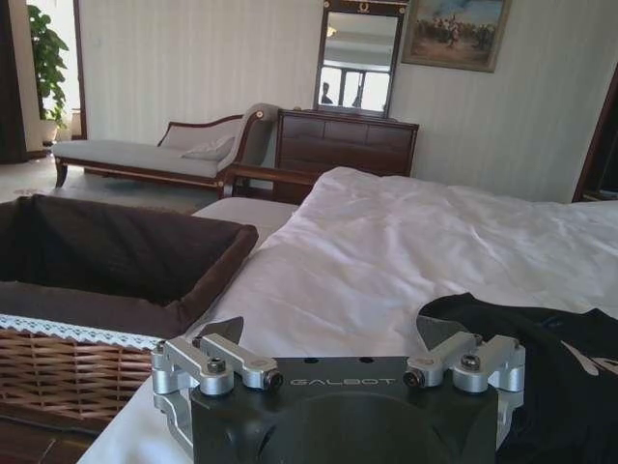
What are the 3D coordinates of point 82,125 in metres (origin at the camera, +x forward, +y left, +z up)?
(3.785, 2.276, 1.116)

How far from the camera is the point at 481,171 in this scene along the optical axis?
345.9 centimetres

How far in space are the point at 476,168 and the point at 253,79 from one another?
2188 mm

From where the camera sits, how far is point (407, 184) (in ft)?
5.00

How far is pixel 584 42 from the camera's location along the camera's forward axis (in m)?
3.07

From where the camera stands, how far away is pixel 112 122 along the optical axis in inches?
147.38

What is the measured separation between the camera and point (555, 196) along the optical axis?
3.43 meters

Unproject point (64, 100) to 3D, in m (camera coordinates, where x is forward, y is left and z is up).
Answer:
(4.098, 2.666, 1.482)

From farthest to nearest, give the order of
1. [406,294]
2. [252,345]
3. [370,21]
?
1. [370,21]
2. [406,294]
3. [252,345]

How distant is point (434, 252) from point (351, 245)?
0.17m

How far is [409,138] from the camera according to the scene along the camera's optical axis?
303.4cm

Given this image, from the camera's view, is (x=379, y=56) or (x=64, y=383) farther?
(x=379, y=56)

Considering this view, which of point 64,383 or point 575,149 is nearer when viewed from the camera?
point 64,383

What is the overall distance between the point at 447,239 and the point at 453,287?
257 mm

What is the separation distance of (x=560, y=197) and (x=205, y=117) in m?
3.37

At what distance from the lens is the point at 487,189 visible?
3490 millimetres

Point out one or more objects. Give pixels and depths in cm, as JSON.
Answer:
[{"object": "bed", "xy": [406, 242], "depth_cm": 78.5}]

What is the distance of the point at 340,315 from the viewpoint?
462 millimetres
